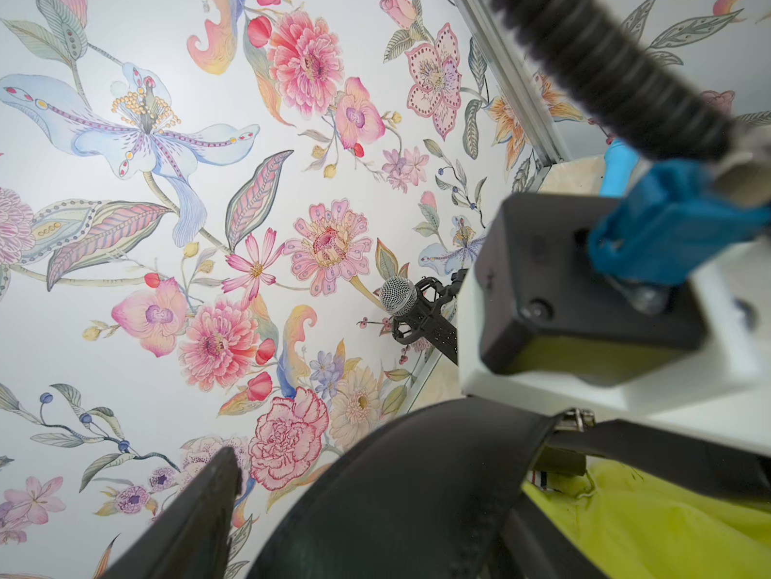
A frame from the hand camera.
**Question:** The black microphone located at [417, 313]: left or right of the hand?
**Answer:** Should be right.

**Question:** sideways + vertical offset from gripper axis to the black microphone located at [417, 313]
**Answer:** It's 85 mm to the right and 141 mm down in the gripper's frame.

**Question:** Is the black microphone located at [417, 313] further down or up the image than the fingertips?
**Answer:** In the image, the black microphone located at [417, 313] appears further up.

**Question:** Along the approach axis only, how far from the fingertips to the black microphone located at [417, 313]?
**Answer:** 301 mm or so.

